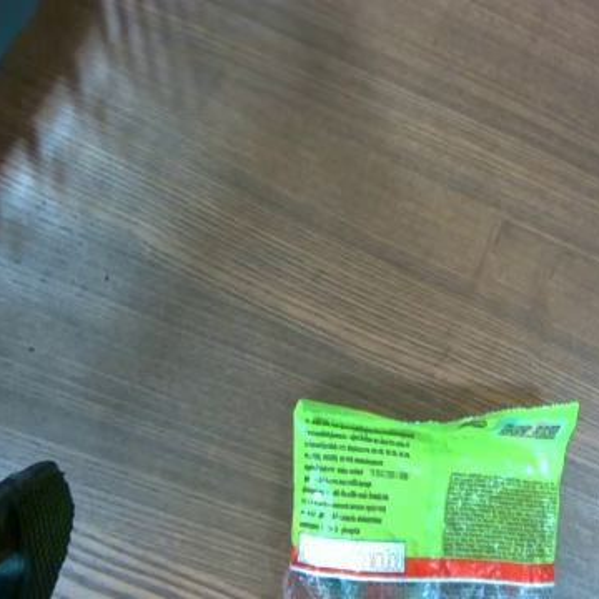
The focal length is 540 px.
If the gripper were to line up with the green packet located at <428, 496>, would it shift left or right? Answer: right
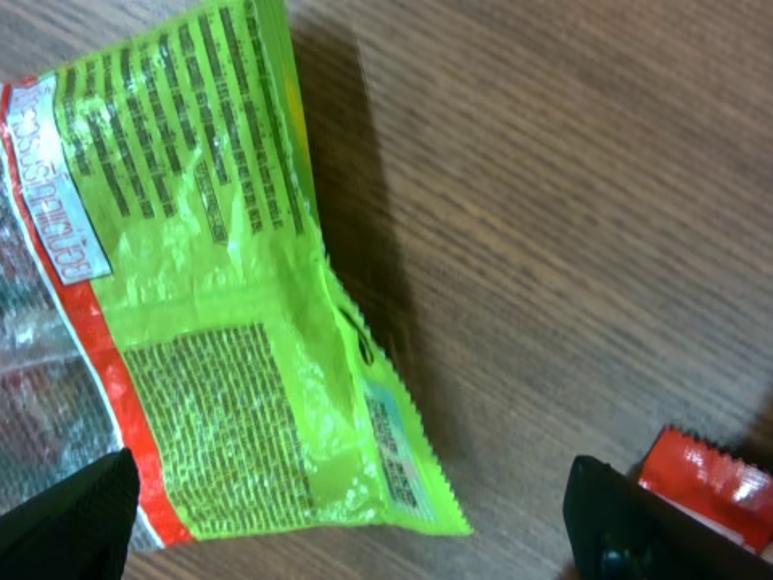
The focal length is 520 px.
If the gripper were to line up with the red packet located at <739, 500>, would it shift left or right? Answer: right
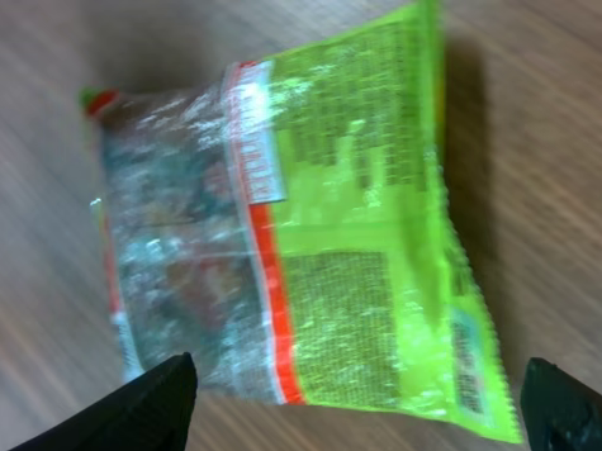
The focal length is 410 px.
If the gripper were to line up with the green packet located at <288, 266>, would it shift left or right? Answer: left
